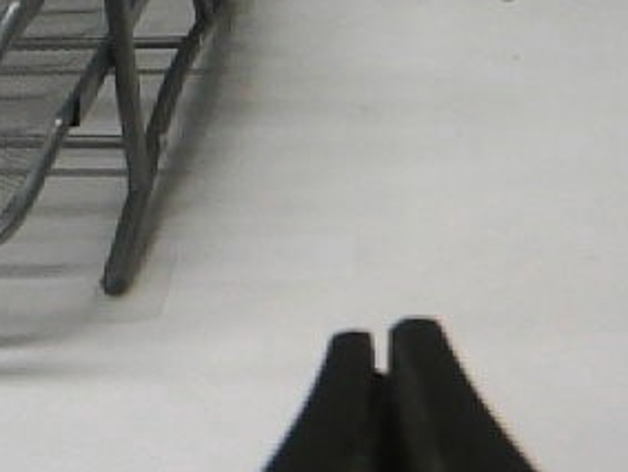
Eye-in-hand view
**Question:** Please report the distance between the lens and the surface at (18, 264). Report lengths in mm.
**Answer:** 477 millimetres

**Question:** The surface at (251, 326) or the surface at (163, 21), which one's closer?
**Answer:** the surface at (251, 326)

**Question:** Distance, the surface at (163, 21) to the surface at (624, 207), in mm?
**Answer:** 292 millimetres

